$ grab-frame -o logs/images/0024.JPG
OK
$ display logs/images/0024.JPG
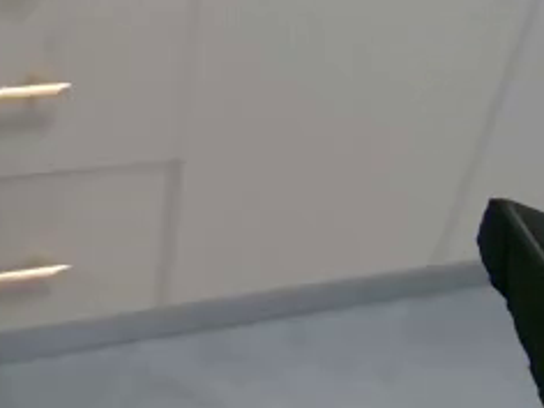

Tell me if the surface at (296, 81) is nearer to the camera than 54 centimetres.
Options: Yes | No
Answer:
No
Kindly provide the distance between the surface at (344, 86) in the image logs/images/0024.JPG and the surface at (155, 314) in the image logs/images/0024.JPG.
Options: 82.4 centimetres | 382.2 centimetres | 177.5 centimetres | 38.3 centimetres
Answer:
38.3 centimetres
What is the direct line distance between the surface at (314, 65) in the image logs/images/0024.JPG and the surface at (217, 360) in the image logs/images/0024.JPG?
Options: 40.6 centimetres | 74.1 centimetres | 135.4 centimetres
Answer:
40.6 centimetres
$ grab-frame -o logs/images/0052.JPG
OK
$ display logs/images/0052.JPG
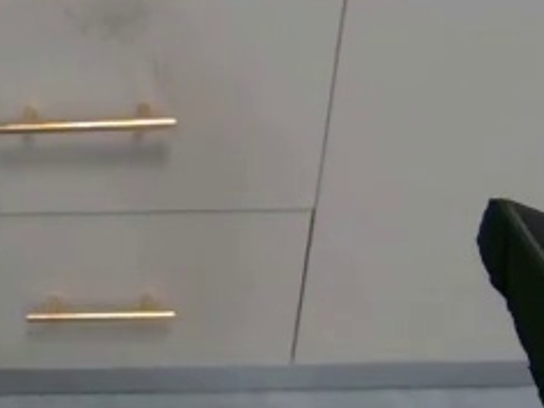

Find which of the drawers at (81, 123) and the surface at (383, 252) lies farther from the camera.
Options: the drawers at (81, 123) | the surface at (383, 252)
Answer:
the surface at (383, 252)
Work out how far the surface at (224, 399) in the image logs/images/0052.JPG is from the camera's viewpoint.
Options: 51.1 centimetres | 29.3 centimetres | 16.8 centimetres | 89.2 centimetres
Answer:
89.2 centimetres
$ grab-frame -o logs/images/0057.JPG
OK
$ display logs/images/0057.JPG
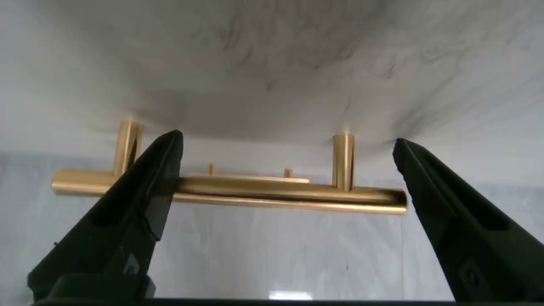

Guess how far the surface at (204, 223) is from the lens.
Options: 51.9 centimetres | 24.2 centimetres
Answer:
51.9 centimetres
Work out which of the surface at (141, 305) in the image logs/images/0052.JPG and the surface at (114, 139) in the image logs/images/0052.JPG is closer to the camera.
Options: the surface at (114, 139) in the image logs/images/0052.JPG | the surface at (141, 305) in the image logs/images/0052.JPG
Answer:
the surface at (114, 139) in the image logs/images/0052.JPG
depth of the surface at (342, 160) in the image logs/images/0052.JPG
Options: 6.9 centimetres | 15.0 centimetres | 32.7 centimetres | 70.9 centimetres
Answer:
70.9 centimetres
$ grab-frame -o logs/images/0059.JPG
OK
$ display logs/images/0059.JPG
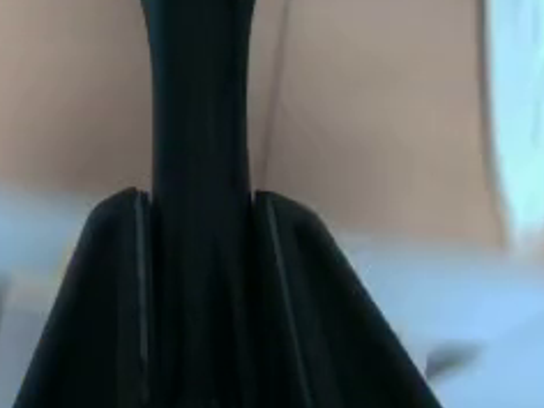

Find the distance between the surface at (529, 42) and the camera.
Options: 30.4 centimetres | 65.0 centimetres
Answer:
30.4 centimetres
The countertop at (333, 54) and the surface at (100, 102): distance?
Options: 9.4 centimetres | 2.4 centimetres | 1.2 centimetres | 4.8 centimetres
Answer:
9.4 centimetres
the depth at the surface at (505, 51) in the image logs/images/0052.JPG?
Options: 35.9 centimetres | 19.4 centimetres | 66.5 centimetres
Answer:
66.5 centimetres
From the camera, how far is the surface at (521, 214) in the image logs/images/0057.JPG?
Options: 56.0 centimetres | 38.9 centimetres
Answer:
56.0 centimetres
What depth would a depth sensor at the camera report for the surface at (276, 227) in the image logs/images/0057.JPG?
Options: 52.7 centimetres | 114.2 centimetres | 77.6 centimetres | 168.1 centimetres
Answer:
52.7 centimetres
